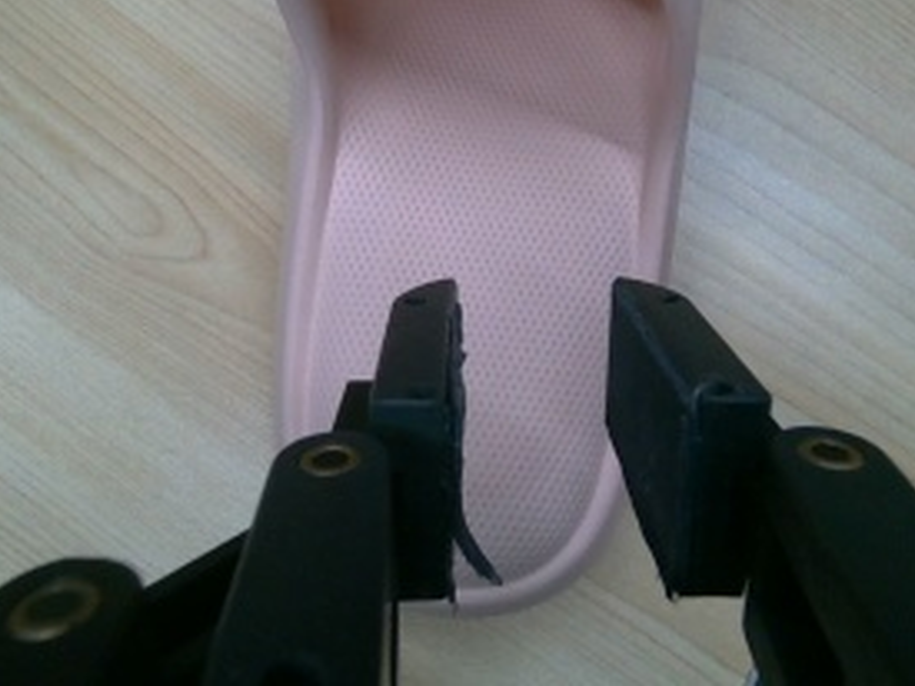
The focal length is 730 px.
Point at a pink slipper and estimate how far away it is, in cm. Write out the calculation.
Pixel: (494, 4)
Endpoints: (287, 249), (667, 249)
Span in the image = 667 - 287 = 380 px
Actual span ≈ 8.5 cm
Distance = focal length * actual span / span in the image = 730 * 8.5 / 380 = 16.3 cm
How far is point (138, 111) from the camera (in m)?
0.19
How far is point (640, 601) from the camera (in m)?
0.18
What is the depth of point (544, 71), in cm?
16.7
